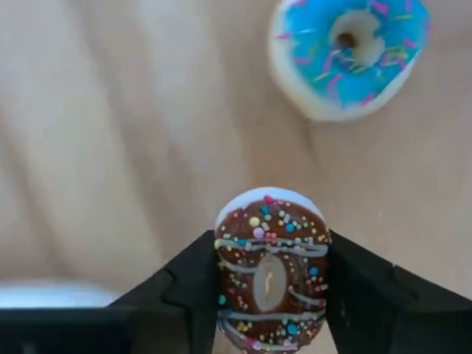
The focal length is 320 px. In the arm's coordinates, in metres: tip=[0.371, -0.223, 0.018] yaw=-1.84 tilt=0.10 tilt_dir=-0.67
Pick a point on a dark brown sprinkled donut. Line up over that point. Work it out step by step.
Dark brown sprinkled donut: at (268, 265)
Where the gripper would land: (264, 235)
Error right in the image ≈ -0.002 m
Error up in the image ≈ 0.004 m
Image right, in the arm's axes = (cos(yaw), sin(yaw)) = (cos(-1.84), sin(-1.84)) = (-0.266, -0.964)
Image up, in the arm's axes = (-sin(yaw), cos(yaw)) = (0.964, -0.266)
Move = error right × image right + error up × image up = -0.002 × (-0.266, -0.964) + 0.004 × (0.964, -0.266) = (0.004, 0.001) m
Target = tip + move = (0.371, -0.223) + (0.004, 0.001) = (0.375, -0.222) m
Distance to move = √(0.004² + 0.001²) = 0.004 m
Lined up to begin with (within 0.02 m)? 0.004 < 0.02, so yes
